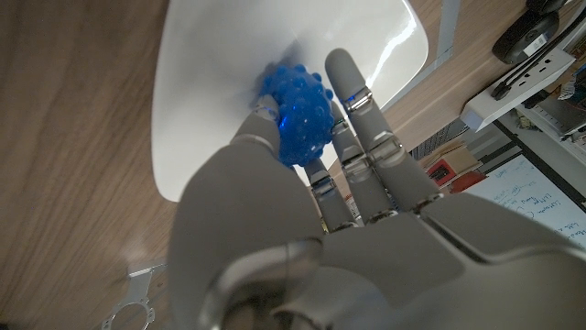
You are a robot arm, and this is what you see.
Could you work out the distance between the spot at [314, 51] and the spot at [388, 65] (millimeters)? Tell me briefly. Around 92 millimetres.
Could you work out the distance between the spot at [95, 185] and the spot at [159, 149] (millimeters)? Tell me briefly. Around 70 millimetres.
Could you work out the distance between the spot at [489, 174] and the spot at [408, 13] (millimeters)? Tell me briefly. Around 1964 millimetres.
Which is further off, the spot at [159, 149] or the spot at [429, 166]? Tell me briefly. The spot at [429, 166] is the farther one.
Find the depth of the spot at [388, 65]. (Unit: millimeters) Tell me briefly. 196 millimetres from the camera.
